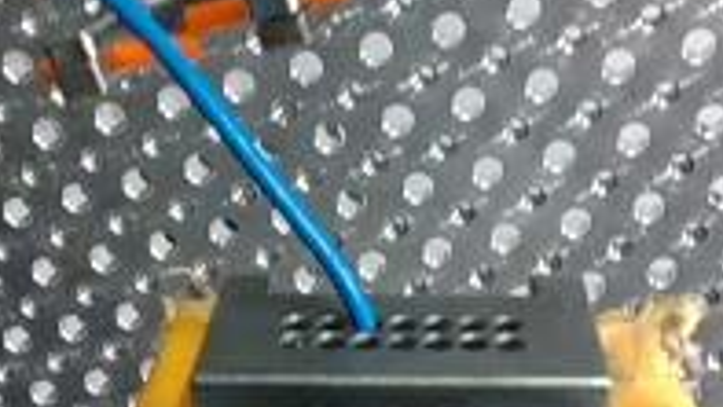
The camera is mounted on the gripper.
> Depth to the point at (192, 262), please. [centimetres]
Roughly 33.8 cm
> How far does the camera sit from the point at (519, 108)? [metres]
Roughly 0.321 m
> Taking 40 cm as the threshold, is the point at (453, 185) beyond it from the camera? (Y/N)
N
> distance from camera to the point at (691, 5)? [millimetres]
Roughly 301 mm
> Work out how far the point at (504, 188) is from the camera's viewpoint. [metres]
Roughly 0.331 m
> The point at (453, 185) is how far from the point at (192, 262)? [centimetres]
Roughly 8.3 cm
